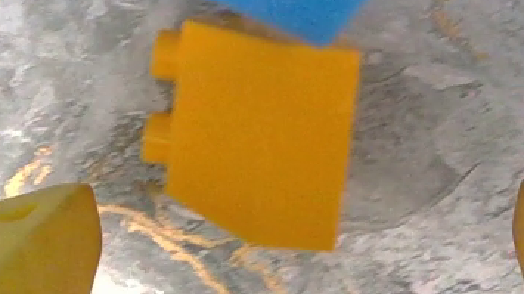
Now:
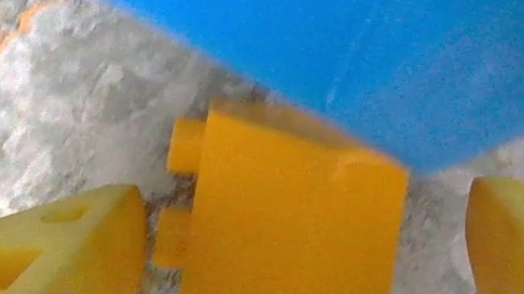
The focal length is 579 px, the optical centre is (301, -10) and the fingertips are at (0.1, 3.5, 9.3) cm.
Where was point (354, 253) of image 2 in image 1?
[317, 138]
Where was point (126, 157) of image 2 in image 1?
[119, 82]
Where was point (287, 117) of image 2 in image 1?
[259, 29]
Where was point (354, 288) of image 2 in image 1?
[317, 178]
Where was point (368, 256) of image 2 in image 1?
[330, 140]
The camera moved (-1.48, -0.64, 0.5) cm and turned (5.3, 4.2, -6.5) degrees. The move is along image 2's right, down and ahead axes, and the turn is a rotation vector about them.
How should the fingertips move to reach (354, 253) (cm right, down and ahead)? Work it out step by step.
Same point in image 1: (317, 138)
Lens distortion: small
Without the rotation = (317, 138) rotated by (-5.3, -4.2, 6.5) degrees = (254, 195)
Parallax in x = 254 - 354 = -100 px
Pixels from centre = 254 - 301 = -47 px
Depth = (focal length * move right - pixels from centre * move ahead) / parallax = (579 * (-1.48) - (-47) * 0.5) / (-100) = (-856.92 - (-23.5)) / (-100) = -833.42 / (-100) = 8.3 cm
Right of the camera = (x - centre x) * depth / focal length = (354 - 301) * 8.3 / 579 = 0.8 cm
Down from the camera = (y - centre y) * depth / focal length = (253 - (-10)) * 8.3 / 579 = 3.8 cm
From the fingertips = (right, down, depth) - fingertips = (0.8, 3.8, 8.3) - (0.1, 3.5, 9.3) = (0.7, 0.3, -1.0) cm
Between the fingers? yes
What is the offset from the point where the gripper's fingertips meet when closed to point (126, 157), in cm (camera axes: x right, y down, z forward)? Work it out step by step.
Same point in image 1: (119, 82)
Lens distortion: small
Without the rotation = (119, 82) rotated by (-5.3, -4.2, 6.5) degrees = (55, 116)
Parallax in x = 55 - 126 = -71 px
Pixels from centre = 55 - 301 = -246 px
Depth = (focal length * move right - pixels from centre * move ahead) / parallax = (579 * (-1.48) - (-246) * 0.5) / (-71) = (-856.92 - (-123)) / (-71) = -733.92 / (-71) = 10.3 cm
Right of the camera = (x - centre x) * depth / focal length = (126 - 301) * 10.3 / 579 = -3.1 cm
Down from the camera = (y - centre y) * depth / focal length = (157 - (-10)) * 10.3 / 579 = 3.0 cm
From the fingertips = (right, down, depth) - fingertips = (-3.1, 3.0, 10.3) - (0.1, 3.5, 9.3) = (-3.2, -0.5, 1.0) cm
Between the fingers? maybe
